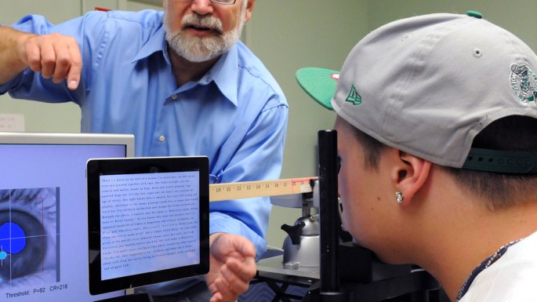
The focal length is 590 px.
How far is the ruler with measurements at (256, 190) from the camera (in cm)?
125.1
